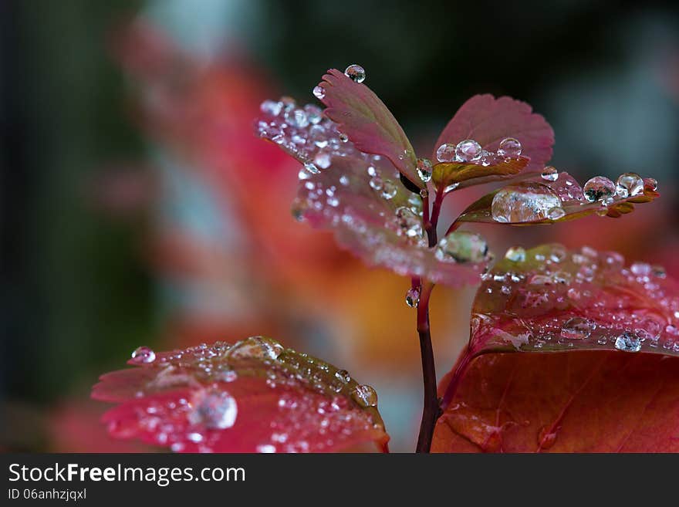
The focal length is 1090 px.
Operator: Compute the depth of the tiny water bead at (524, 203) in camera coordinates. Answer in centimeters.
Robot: Approximately 7.9 cm.
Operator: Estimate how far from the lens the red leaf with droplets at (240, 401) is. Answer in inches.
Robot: I'd say 2.9 in.
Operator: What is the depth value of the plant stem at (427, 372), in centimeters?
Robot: Somewhere near 7.9 cm.
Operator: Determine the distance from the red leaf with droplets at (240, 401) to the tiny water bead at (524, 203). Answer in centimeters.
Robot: About 2.5 cm apart.
